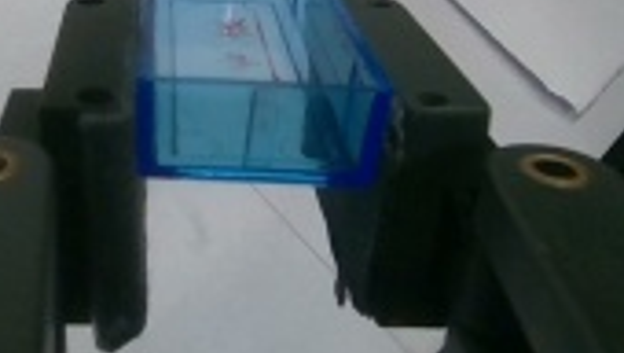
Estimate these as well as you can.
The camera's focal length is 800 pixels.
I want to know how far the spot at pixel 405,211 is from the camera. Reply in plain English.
In camera coordinates, the spot at pixel 405,211 has a depth of 9.0 cm.
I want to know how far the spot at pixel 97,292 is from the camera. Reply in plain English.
In camera coordinates, the spot at pixel 97,292 has a depth of 8.6 cm.
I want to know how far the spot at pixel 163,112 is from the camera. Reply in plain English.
In camera coordinates, the spot at pixel 163,112 has a depth of 8.5 cm.
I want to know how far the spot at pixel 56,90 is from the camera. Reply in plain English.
In camera coordinates, the spot at pixel 56,90 has a depth of 8.2 cm.
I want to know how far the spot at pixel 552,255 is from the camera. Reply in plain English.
In camera coordinates, the spot at pixel 552,255 has a depth of 7.2 cm.
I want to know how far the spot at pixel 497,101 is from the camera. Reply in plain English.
In camera coordinates, the spot at pixel 497,101 has a depth of 24.2 cm.
